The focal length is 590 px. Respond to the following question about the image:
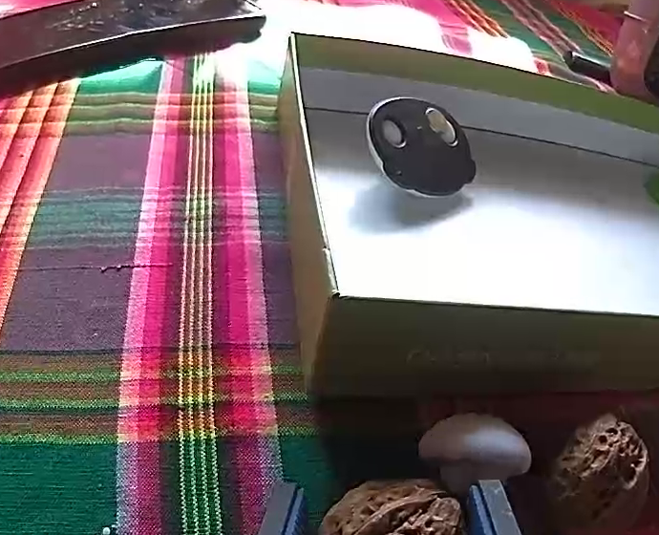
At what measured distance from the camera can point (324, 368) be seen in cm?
13.7

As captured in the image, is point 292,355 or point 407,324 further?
point 292,355

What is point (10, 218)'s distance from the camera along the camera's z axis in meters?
0.17

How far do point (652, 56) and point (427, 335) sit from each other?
11.75 inches

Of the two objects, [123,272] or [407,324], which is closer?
[407,324]

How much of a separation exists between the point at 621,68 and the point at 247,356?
32.0cm

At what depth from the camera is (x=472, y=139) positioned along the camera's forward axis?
25.2cm

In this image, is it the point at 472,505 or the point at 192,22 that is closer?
the point at 472,505

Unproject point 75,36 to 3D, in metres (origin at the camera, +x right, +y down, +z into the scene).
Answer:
(-0.123, -0.114, 0.252)

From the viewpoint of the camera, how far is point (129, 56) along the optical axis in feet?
0.86

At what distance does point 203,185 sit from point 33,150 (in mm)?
71

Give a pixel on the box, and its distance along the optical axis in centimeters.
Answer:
[586,361], 14.7 centimeters

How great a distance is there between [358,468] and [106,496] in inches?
2.36

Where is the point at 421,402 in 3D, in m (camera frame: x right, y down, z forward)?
(0.024, 0.035, 0.151)

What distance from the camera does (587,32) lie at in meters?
0.47

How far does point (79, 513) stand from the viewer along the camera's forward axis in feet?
0.37

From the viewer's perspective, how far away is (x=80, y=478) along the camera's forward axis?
0.12m

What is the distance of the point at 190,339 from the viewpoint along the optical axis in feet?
0.50
